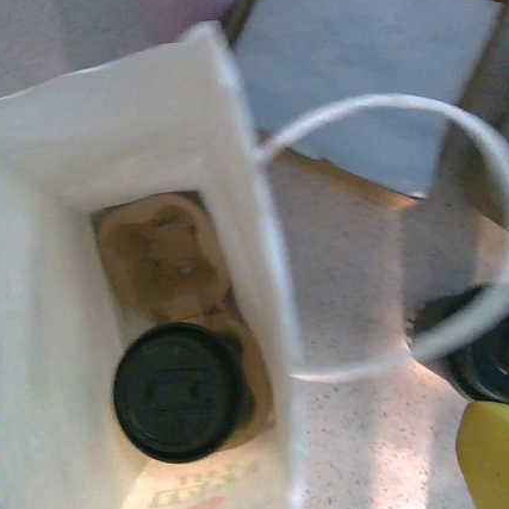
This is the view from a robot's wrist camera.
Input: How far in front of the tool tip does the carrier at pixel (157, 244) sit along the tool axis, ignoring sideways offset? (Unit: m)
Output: Close to 0.306 m.
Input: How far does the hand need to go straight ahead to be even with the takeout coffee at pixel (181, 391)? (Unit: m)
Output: Approximately 0.153 m.
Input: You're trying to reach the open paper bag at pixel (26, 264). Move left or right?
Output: Left, as far as I can tell.
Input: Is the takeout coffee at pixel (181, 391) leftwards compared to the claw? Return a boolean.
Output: True
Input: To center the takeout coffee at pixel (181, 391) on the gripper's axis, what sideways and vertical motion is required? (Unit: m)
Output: Move the gripper 0.024 m to the left and 0.131 m down.
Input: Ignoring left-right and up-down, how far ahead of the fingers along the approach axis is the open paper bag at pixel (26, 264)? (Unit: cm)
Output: Roughly 14.3 cm.
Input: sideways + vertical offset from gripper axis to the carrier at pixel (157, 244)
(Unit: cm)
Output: The sideways and vertical offset from the gripper's axis to the carrier at pixel (157, 244) is 5.6 cm to the left and 10.3 cm down.
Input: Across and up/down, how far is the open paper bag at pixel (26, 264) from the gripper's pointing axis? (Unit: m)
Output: To line the gripper up with the open paper bag at pixel (26, 264) in its own frame, it should move 0.100 m to the left and 0.037 m down.
